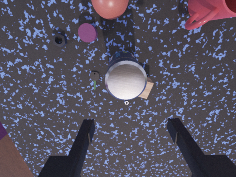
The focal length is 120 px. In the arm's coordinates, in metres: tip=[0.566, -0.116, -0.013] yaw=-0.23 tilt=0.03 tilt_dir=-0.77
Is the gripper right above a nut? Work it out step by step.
Nut: pixel (126, 103)
Where the gripper would land: (126, 99)
Offset right in the image ≈ 0.008 m
Offset up in the image ≈ -0.079 m
Image right, in the arm's axes = (cos(yaw), sin(yaw)) = (cos(-0.23), sin(-0.23)) = (0.974, -0.228)
Image up, in the arm's axes = (-sin(yaw), cos(yaw)) = (0.228, 0.974)
Move = offset right × image right + offset up × image up = 0.008 × (0.974, -0.228) + (-0.079) × (0.228, 0.974) = (-0.010, -0.079) m
New position = tip + move = (0.566, -0.116) + (-0.010, -0.079) = (0.556, -0.195) m
Length of the move = √((-0.010)² + (-0.079)²) = 0.080 m
Lined up (within 0.02 m)? 0.080 ≥ 0.02, so no
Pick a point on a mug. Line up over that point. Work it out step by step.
Mug: pixel (205, 8)
Where the gripper would land: (126, 99)
Offset right in the image ≈ 0.140 m
Offset up in the image ≈ 0.132 m
Image right, in the arm's axes = (cos(yaw), sin(yaw)) = (cos(-0.23), sin(-0.23)) = (0.974, -0.228)
Image up, in the arm's axes = (-sin(yaw), cos(yaw)) = (0.228, 0.974)
Move = offset right × image right + offset up × image up = 0.140 × (0.974, -0.228) + 0.132 × (0.228, 0.974) = (0.166, 0.097) m
New position = tip + move = (0.566, -0.116) + (0.166, 0.097) = (0.732, -0.019) m
Length of the move = √(0.166² + 0.097²) = 0.192 m
Lined up already (within 0.02 m)? 0.192 ≥ 0.02, so no
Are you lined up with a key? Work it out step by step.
Key: pixel (94, 77)
Where the gripper would land: (126, 99)
Offset right in the image ≈ -0.073 m
Offset up in the image ≈ -0.002 m
Image right, in the arm's axes = (cos(yaw), sin(yaw)) = (cos(-0.23), sin(-0.23)) = (0.974, -0.228)
Image up, in the arm's axes = (-sin(yaw), cos(yaw)) = (0.228, 0.974)
Move = offset right × image right + offset up × image up = -0.073 × (0.974, -0.228) + (-0.002) × (0.228, 0.974) = (-0.072, 0.015) m
New position = tip + move = (0.566, -0.116) + (-0.072, 0.015) = (0.494, -0.101) m
Length of the move = √((-0.072)² + 0.015²) = 0.074 m
Lined up (within 0.02 m)? 0.074 ≥ 0.02, so no
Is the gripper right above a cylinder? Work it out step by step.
Cylinder: pixel (87, 33)
Where the gripper would land: (126, 99)
Offset right in the image ≈ -0.071 m
Offset up in the image ≈ 0.101 m
Image right, in the arm's axes = (cos(yaw), sin(yaw)) = (cos(-0.23), sin(-0.23)) = (0.974, -0.228)
Image up, in the arm's axes = (-sin(yaw), cos(yaw)) = (0.228, 0.974)
Move = offset right × image right + offset up × image up = -0.071 × (0.974, -0.228) + 0.101 × (0.228, 0.974) = (-0.046, 0.115) m
New position = tip + move = (0.566, -0.116) + (-0.046, 0.115) = (0.520, -0.001) m
Length of the move = √((-0.046)² + 0.115²) = 0.124 m
Lined up (within 0.02 m)? 0.124 ≥ 0.02, so no
